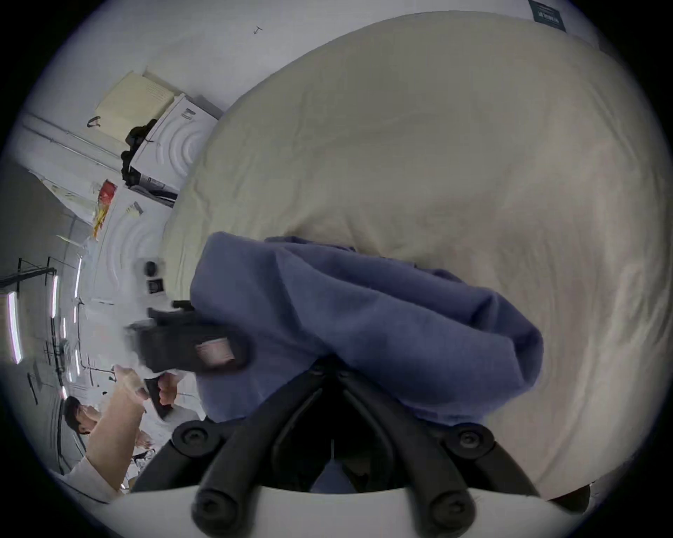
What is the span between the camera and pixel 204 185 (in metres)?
0.41

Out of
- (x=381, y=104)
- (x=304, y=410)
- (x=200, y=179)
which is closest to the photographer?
(x=304, y=410)

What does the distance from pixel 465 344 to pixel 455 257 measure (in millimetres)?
51

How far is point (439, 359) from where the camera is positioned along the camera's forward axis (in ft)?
0.25

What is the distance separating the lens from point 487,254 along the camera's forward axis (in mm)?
92

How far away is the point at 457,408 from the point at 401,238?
0.10 metres

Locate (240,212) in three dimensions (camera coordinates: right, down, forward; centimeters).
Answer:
(-12.9, -7.7, 24.2)

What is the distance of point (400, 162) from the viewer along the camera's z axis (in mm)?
134

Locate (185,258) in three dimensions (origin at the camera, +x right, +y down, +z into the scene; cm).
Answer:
(-31.9, -2.3, 34.3)

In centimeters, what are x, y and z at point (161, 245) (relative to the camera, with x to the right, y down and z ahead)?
(-72.7, -10.3, 61.5)

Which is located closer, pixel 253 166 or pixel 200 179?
pixel 253 166

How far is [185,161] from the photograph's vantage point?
78.1 cm

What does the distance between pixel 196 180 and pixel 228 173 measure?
0.32 m

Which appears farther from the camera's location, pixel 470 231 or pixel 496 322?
pixel 470 231

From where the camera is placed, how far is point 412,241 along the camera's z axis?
0.12 metres

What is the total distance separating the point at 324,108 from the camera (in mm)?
211

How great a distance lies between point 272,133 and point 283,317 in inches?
12.02

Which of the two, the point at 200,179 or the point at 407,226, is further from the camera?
the point at 200,179

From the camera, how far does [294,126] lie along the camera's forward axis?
0.23 m

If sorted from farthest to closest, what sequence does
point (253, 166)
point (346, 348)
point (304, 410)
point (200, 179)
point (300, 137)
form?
point (200, 179) > point (253, 166) > point (300, 137) > point (346, 348) > point (304, 410)

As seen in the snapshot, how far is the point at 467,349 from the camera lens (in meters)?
0.07

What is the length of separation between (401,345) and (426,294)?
0.03m
